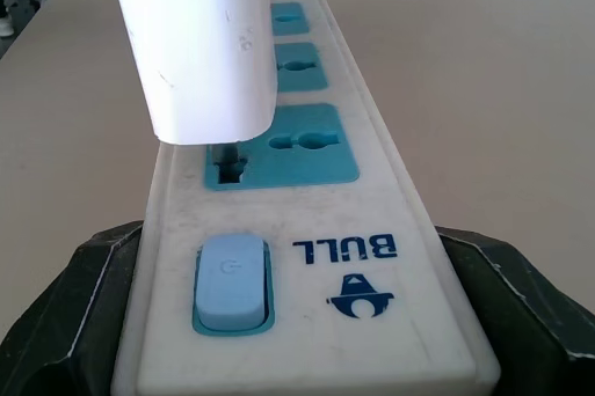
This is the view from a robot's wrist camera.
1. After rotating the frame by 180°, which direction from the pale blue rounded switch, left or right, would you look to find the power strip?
Left.
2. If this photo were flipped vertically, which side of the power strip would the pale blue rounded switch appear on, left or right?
Left.
